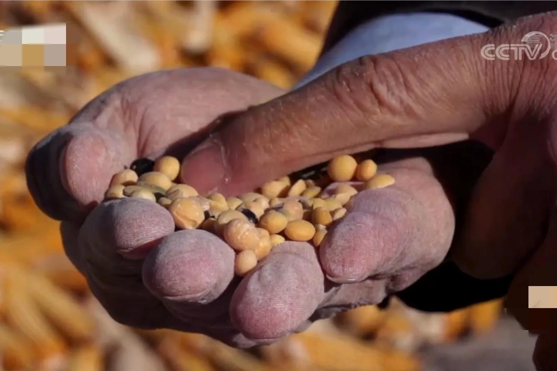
Q1. how long is the pile of soybean at (252, 208)
A: 4.3 cm
B: 7.0 cm
A1. B

